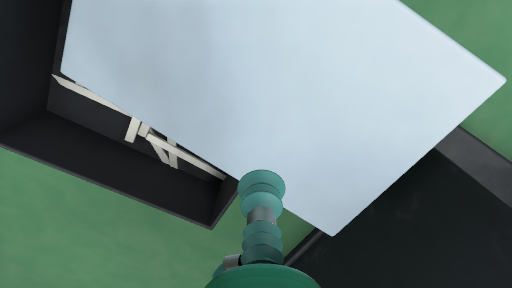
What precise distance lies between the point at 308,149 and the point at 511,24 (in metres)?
0.286

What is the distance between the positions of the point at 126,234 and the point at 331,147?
0.434 m

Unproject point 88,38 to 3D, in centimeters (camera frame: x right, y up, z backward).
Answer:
(-16.4, 10.4, -23.2)

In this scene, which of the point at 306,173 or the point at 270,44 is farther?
the point at 306,173

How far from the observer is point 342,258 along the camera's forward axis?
36.0 centimetres

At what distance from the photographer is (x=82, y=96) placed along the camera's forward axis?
32.0 centimetres

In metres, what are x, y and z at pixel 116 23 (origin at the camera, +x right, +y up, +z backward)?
(-0.131, 0.113, -0.221)

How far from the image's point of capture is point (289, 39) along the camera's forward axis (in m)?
0.203

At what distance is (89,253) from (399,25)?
638mm

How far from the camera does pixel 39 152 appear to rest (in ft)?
0.904

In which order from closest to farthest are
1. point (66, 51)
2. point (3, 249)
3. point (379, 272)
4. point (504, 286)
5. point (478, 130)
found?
1. point (504, 286)
2. point (66, 51)
3. point (379, 272)
4. point (478, 130)
5. point (3, 249)

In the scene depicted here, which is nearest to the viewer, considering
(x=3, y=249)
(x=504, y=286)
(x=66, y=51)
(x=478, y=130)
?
(x=504, y=286)

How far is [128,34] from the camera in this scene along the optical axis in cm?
22.4

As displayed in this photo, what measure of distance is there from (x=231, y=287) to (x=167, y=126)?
0.223 m

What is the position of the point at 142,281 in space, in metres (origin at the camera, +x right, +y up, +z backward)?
(-0.258, -0.313, -0.537)

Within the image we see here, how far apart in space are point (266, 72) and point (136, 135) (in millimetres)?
233

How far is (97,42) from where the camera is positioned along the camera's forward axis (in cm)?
23.2

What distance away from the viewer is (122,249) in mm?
483

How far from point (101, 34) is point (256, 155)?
7.58 inches

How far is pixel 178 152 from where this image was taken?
1.156 ft

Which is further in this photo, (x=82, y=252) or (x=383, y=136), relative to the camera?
(x=82, y=252)

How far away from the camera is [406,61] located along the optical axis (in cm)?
19.5
